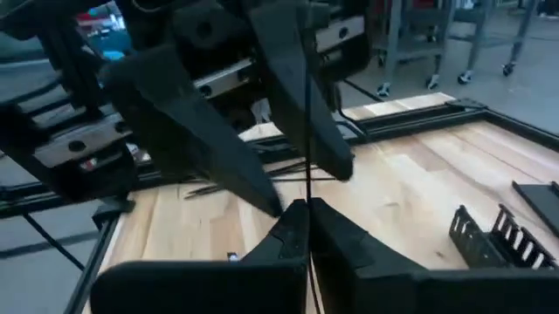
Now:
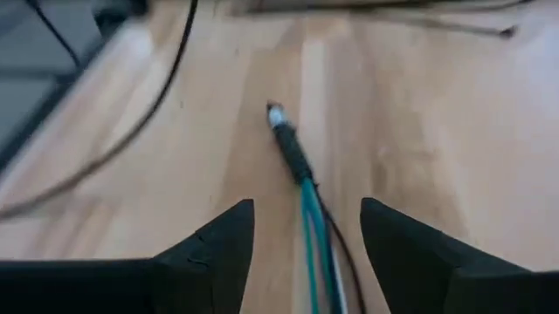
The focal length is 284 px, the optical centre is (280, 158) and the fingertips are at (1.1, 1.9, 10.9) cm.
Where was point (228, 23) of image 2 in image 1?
[188, 202]
